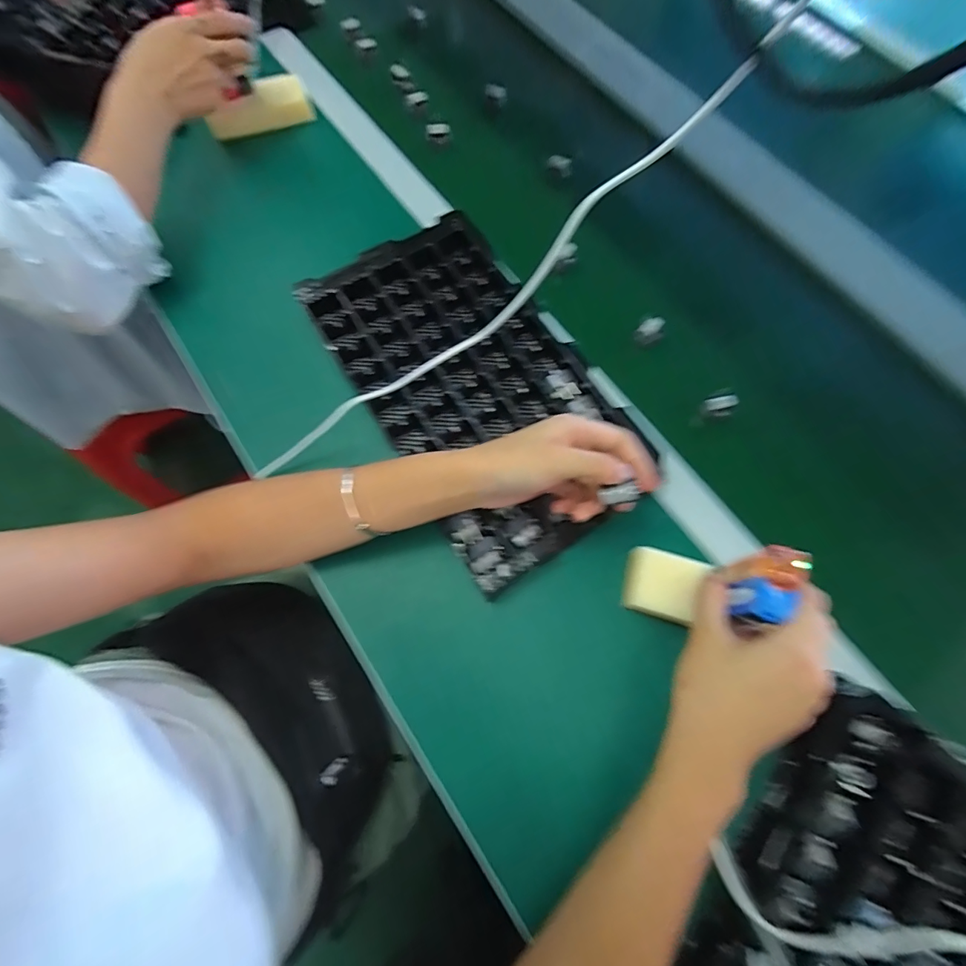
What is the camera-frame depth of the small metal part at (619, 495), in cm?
33.4
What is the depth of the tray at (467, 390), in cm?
45.0
